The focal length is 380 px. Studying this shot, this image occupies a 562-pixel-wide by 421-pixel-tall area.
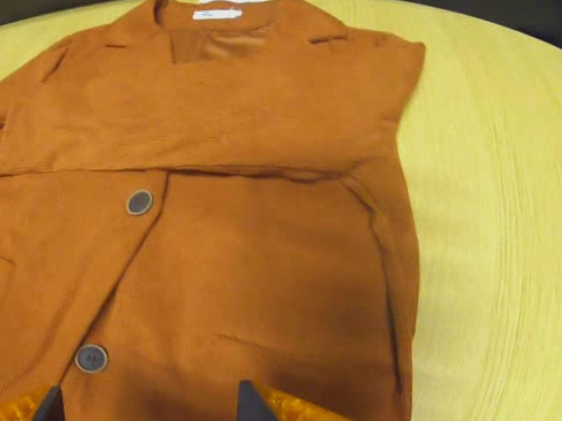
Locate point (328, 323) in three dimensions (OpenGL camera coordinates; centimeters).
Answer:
(3.3, -7.6, -21.6)

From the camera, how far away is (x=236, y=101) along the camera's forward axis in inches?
11.74

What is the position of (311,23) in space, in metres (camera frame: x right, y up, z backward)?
(0.049, 0.216, -0.342)

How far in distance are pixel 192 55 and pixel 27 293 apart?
305mm

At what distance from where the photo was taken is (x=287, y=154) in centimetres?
26.1

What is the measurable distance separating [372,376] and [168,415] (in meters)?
0.125

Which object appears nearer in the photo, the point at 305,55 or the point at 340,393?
the point at 340,393

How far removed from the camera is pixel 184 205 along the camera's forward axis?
25.8 centimetres

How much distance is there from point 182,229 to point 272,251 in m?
0.064

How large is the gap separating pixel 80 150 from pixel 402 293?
0.285m

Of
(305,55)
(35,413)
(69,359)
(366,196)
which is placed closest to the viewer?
(35,413)

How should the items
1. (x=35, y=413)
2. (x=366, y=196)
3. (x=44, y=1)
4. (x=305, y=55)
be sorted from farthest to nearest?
(x=44, y=1) > (x=305, y=55) > (x=366, y=196) > (x=35, y=413)

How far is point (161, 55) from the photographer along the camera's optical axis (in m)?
0.346

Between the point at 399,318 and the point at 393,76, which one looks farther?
the point at 393,76

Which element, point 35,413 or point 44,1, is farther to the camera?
point 44,1

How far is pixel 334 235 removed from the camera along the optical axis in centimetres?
24.5

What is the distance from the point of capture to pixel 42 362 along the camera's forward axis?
0.622 ft

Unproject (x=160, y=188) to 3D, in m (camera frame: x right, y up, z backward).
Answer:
(-0.087, 0.019, -0.259)

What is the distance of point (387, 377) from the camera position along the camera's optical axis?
198mm

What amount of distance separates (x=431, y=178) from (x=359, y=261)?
0.099 metres

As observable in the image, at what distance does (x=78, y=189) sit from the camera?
0.865 feet

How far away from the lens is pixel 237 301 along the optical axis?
222 millimetres

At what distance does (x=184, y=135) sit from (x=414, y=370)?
25.3 cm
